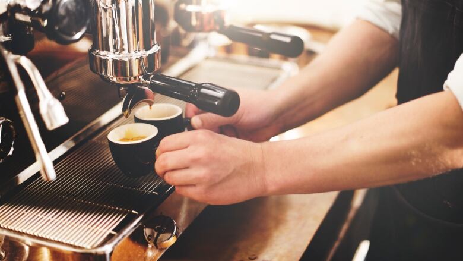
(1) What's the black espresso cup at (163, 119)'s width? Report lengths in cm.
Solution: Probably around 5.5 cm.
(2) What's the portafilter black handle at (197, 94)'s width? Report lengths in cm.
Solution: Probably around 2.7 cm.
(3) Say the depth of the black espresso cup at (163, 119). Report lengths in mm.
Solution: It's 1039 mm away.
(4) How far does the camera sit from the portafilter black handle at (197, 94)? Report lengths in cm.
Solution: 90.6 cm or so.
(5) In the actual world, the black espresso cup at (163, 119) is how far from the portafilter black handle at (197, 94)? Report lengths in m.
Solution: About 0.146 m apart.
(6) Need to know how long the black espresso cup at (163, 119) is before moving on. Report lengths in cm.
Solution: Roughly 7.8 cm at its longest.
